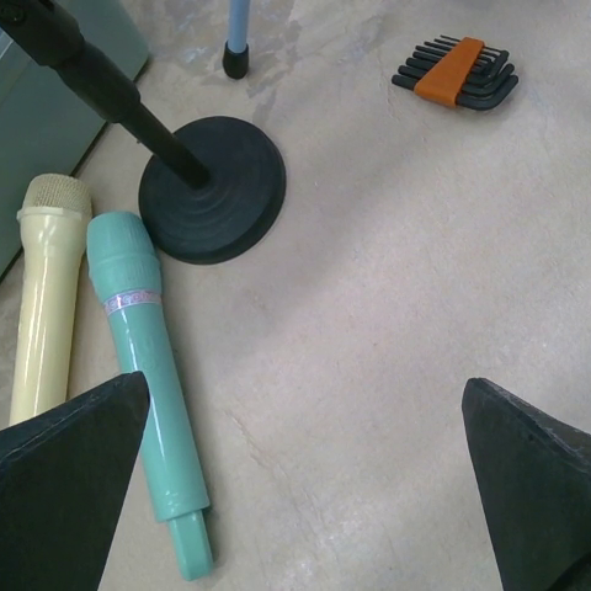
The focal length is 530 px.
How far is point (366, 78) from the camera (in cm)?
37.7
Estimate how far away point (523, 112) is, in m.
0.340
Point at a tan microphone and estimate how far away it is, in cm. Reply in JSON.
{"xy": [53, 216], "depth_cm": 36.2}
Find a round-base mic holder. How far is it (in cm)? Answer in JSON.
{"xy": [206, 222], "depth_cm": 36.1}
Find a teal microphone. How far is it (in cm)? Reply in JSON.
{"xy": [122, 259], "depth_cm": 34.4}
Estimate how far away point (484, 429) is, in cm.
12.7
